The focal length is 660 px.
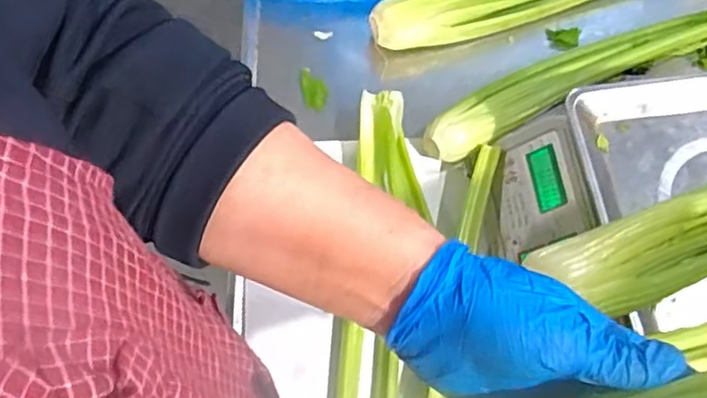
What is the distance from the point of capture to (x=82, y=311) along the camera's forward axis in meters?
0.200

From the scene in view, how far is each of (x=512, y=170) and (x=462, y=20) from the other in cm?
17.9

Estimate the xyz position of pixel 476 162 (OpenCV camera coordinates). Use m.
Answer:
(0.118, -0.035, 0.628)

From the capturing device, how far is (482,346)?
0.289 meters

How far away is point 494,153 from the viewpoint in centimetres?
61.8

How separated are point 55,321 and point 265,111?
6.29 inches

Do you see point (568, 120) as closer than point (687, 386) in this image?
No

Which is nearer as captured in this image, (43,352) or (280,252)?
(43,352)

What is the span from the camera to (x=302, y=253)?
0.310 m

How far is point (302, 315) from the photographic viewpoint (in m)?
0.594

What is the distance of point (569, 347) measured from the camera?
0.922 ft

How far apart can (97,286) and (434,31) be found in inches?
21.02

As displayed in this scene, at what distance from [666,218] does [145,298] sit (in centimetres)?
38.0

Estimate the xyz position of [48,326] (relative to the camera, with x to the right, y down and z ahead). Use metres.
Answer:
(-0.084, 0.035, 0.187)

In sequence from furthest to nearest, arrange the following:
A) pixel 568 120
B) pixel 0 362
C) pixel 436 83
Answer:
pixel 436 83
pixel 568 120
pixel 0 362

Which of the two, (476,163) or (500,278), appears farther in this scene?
(476,163)

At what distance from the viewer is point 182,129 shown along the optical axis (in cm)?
29.8

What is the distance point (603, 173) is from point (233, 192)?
353 millimetres

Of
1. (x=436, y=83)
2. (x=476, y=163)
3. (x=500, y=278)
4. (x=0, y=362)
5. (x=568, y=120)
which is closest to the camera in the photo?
(x=0, y=362)

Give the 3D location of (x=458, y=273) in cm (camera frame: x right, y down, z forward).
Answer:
(4.8, 3.4, 29.7)

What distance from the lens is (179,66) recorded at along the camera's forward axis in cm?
30.4

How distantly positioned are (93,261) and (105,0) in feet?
0.500

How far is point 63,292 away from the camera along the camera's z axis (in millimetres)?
196
